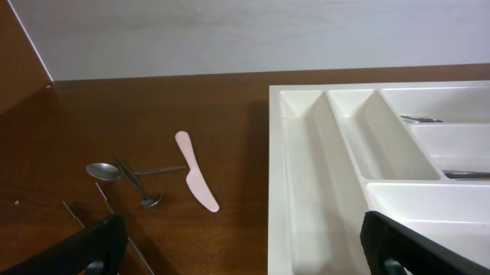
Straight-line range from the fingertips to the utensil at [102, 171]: 323 mm.
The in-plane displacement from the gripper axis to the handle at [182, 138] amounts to 103 mm left and 105 mm down.
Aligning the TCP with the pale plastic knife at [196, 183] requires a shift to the left.
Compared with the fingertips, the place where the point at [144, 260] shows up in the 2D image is lower.
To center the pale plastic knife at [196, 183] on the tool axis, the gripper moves 65 mm left and 123 mm down.
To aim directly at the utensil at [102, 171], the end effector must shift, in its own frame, down.
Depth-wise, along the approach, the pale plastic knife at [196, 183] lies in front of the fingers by 192 mm.
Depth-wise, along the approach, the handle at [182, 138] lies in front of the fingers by 290 mm.
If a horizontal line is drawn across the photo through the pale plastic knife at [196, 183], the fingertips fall below it.
